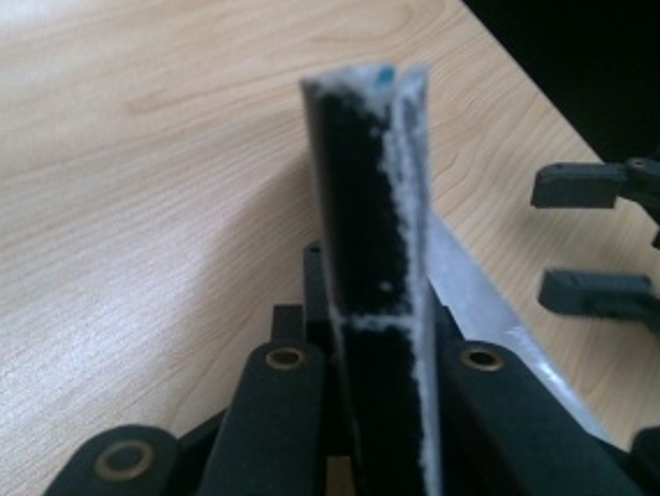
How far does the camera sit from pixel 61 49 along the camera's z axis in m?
0.19

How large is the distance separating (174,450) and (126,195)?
0.14m

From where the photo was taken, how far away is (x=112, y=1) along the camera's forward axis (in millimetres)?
212

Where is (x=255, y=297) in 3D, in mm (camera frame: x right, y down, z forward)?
(-28, 18, 186)

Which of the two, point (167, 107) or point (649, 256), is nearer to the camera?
point (167, 107)

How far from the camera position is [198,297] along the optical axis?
17.5cm

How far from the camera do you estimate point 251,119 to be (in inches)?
8.73

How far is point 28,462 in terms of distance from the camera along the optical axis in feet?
0.43

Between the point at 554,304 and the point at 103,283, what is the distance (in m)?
0.18

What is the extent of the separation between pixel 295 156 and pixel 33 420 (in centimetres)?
14.3

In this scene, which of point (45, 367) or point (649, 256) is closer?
point (45, 367)

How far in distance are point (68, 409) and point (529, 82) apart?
13.90 inches

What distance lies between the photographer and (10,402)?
134 millimetres

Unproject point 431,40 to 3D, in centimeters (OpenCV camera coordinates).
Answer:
(6.5, -13.3, 32.5)

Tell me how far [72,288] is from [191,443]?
0.360ft

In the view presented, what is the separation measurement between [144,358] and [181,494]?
10.7cm

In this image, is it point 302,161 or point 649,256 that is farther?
point 649,256

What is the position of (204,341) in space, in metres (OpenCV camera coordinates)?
(-0.043, 0.032, 0.169)

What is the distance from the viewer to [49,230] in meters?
0.16

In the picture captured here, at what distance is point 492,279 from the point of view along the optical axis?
25.6 cm

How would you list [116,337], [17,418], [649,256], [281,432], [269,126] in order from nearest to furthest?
[281,432]
[17,418]
[116,337]
[269,126]
[649,256]

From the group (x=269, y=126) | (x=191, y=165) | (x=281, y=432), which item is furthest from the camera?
(x=269, y=126)

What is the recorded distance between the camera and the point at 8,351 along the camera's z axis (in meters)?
0.14
